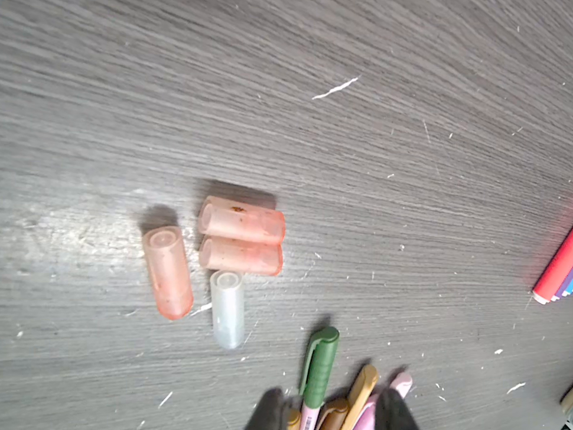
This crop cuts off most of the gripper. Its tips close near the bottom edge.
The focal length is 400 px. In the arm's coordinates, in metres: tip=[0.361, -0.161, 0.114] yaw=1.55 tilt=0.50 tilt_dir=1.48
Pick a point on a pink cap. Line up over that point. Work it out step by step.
Pink cap: at (166, 257)
Spot straight below the gripper: (217, 221)
Gap right in the image ≈ -0.022 m
Gap up in the image ≈ -0.008 m
Image right, in the arm's axes = (cos(yaw), sin(yaw)) = (cos(1.55), sin(1.55)) = (0.021, 1.000)
Image up, in the arm's axes = (-sin(yaw), cos(yaw)) = (-1.000, 0.021)
Move = gap right * image right + gap up * image up = -0.022 * (0.021, 1.000) + (-0.008) * (-1.000, 0.021) = (0.008, -0.022) m
New position = tip + move = (0.361, -0.161) + (0.008, -0.022) = (0.369, -0.183) m
Distance to move = sqrt(0.008^2 + (-0.022)^2) = 0.023 m
Lined up to begin with (within 0.02 m)? 0.023 >= 0.02, so no
